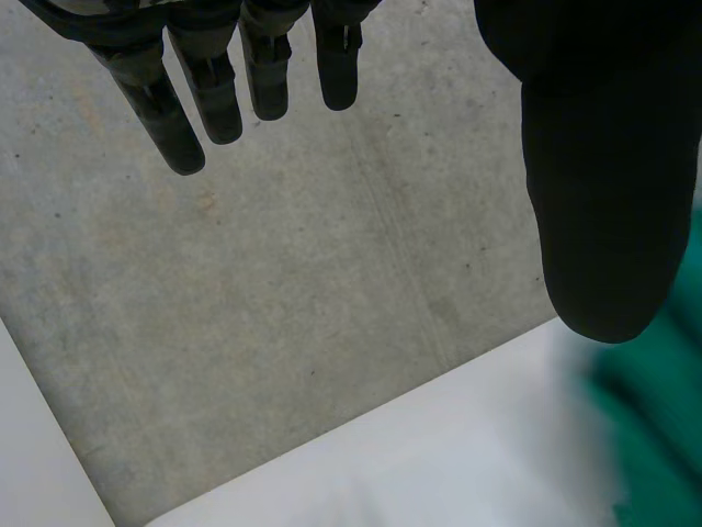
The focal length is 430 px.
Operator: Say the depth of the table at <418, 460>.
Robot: 53.7 centimeters.
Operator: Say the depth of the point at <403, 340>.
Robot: 71.4 centimeters.
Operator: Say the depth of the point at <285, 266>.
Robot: 66.8 centimeters.
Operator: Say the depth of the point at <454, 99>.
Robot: 70.3 centimeters.
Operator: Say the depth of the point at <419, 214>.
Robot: 70.5 centimeters.
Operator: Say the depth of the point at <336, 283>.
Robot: 68.6 centimeters.
